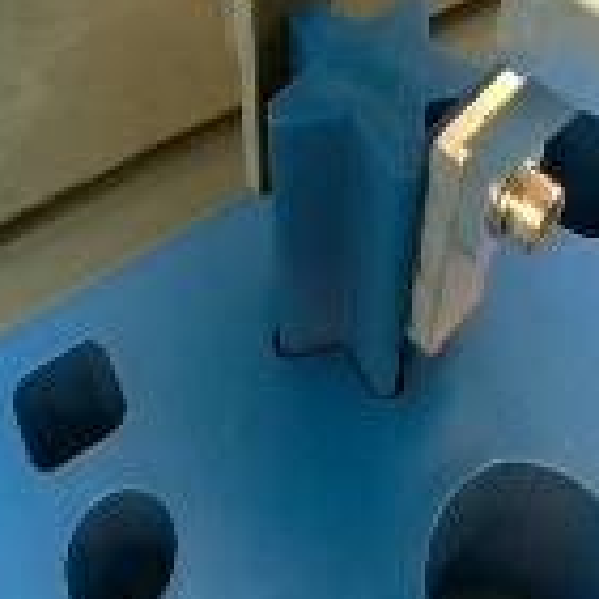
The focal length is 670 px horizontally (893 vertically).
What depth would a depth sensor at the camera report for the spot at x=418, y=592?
~5.0 inches
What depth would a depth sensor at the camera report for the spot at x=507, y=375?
~6.0 inches
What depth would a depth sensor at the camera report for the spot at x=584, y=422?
~5.7 inches
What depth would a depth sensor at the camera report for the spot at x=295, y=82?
~5.0 inches
